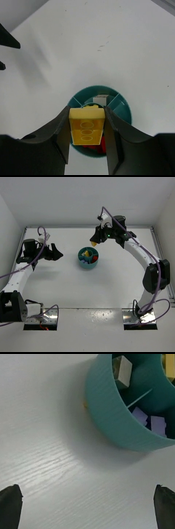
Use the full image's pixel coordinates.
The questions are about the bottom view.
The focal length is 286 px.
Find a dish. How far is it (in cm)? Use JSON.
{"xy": [115, 407], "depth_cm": 29.6}
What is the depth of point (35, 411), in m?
0.340
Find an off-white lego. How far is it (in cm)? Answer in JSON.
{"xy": [121, 368], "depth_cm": 31.7}
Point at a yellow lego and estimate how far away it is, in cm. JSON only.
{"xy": [170, 362], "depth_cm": 28.5}
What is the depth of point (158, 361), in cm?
28.3
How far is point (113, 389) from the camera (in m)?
0.286
